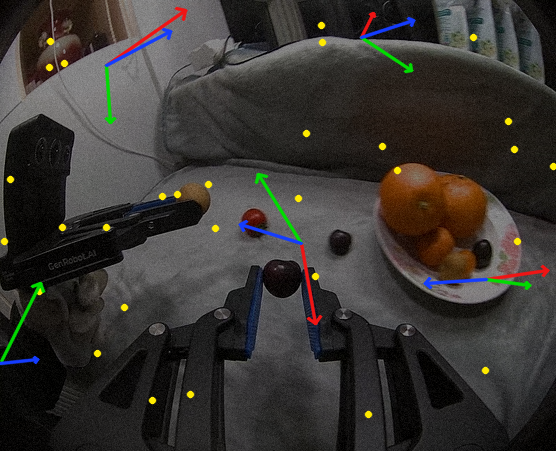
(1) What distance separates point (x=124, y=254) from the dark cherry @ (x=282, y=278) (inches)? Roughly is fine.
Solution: 13 in
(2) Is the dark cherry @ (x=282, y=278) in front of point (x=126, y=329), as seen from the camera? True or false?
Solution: true
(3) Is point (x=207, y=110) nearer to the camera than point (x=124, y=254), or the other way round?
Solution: point (x=124, y=254)
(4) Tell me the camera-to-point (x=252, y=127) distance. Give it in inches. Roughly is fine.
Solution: 13 in
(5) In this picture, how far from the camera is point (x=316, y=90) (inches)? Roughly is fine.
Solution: 9 in
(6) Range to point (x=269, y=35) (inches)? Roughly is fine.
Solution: 29 in
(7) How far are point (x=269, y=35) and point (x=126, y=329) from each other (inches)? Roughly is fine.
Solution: 45 in
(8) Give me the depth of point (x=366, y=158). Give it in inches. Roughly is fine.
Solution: 10 in
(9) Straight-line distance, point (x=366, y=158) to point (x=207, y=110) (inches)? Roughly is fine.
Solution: 12 in
